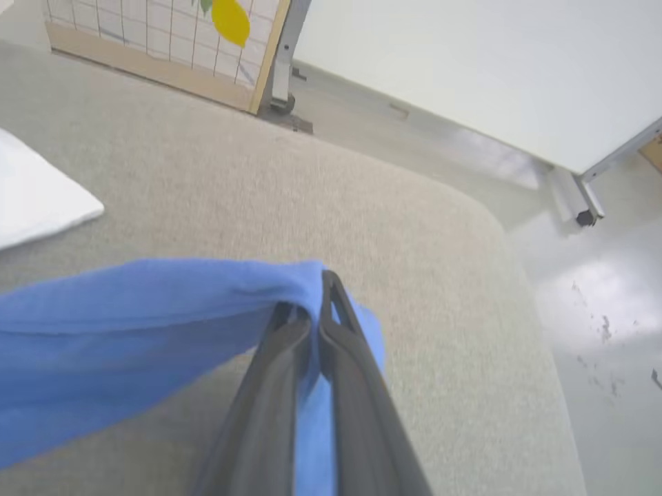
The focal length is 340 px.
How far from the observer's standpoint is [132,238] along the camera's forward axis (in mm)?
220

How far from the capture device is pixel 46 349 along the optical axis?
0.154m

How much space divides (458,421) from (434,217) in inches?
8.23

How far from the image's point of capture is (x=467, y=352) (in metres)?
0.308

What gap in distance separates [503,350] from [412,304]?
10.5cm

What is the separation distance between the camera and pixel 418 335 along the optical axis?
29.1 cm

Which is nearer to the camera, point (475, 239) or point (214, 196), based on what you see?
point (214, 196)

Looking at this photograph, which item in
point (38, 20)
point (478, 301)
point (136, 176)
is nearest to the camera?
point (136, 176)

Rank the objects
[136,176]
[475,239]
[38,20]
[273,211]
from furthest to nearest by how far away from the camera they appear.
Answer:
[38,20]
[475,239]
[273,211]
[136,176]

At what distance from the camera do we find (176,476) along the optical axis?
169mm

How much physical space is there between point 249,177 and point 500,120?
3.404 feet

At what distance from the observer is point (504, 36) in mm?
874

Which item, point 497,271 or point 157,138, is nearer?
point 157,138

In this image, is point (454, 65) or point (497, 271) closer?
point (497, 271)

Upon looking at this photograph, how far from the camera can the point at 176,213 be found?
0.245 m

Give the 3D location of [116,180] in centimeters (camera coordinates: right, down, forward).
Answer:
(-15.9, -5.0, 23.8)

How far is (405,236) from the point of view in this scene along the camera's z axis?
35.2cm

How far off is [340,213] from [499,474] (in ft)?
0.796

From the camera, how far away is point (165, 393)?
0.585ft

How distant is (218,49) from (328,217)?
1.950 feet

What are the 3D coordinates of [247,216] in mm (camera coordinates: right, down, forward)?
(-68, -25, 273)

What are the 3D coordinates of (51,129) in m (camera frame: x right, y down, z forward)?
(-0.211, -0.090, 0.235)

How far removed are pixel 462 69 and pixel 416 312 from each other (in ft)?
2.895
